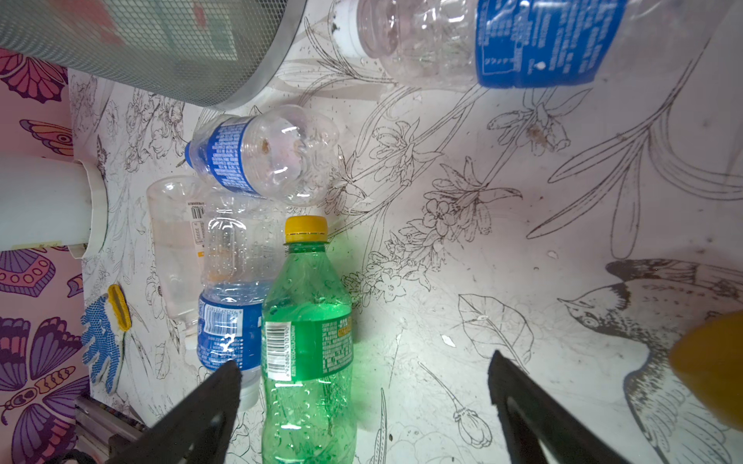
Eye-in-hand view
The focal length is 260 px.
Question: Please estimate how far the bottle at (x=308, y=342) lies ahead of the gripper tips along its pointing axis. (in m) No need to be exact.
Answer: 0.05

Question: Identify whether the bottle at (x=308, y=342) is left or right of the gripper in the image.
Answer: left

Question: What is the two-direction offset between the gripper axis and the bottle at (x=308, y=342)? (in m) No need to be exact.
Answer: left 0.04, down 0.04

